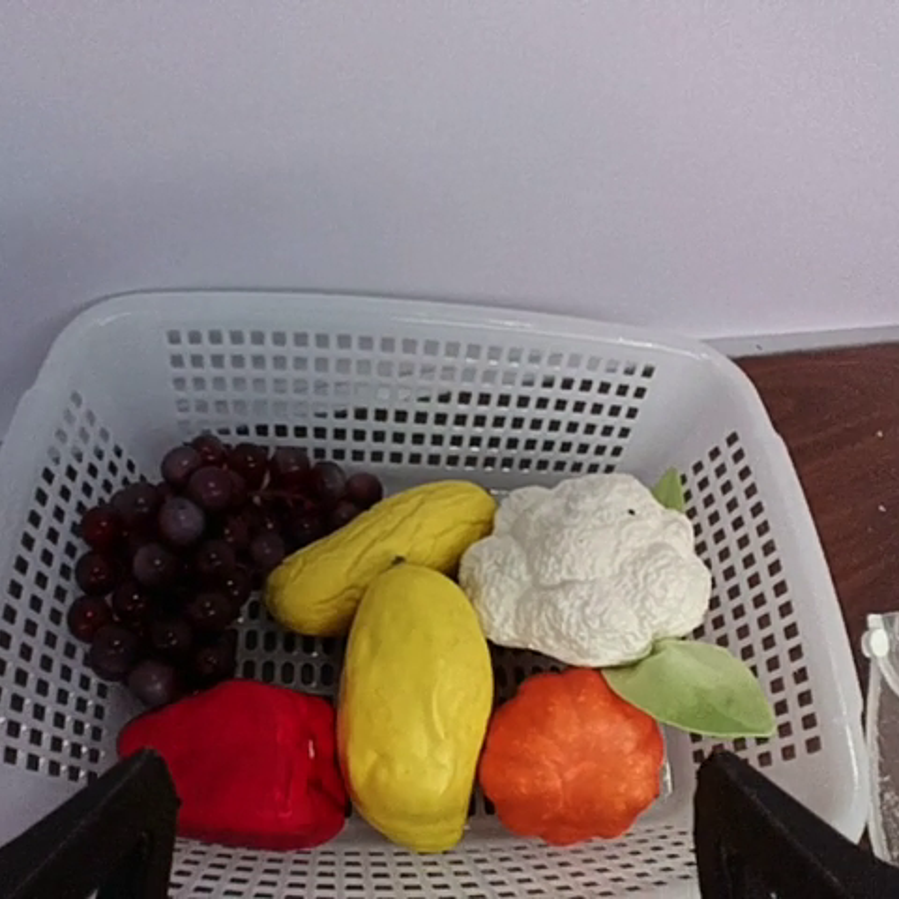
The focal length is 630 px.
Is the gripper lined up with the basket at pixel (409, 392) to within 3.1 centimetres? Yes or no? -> yes
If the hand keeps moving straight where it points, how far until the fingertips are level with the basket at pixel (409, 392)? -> about 24.3 centimetres
